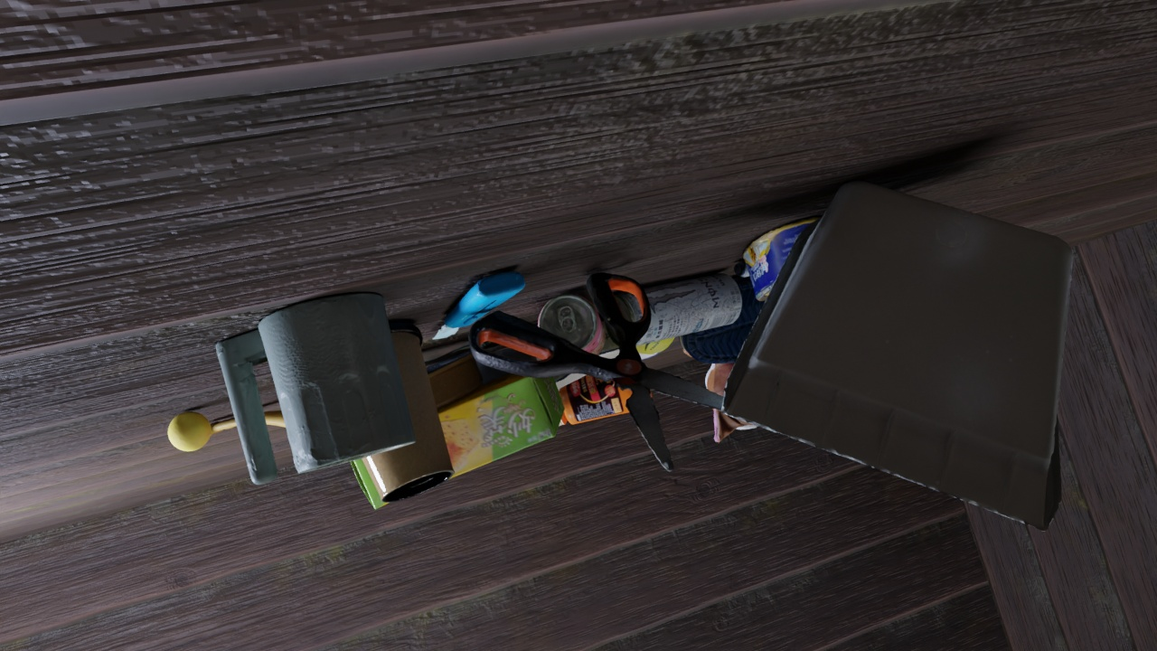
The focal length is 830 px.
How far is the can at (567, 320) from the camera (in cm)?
82.4
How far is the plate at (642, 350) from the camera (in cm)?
107.0
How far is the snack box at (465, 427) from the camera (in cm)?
91.1
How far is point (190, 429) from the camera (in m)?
0.82
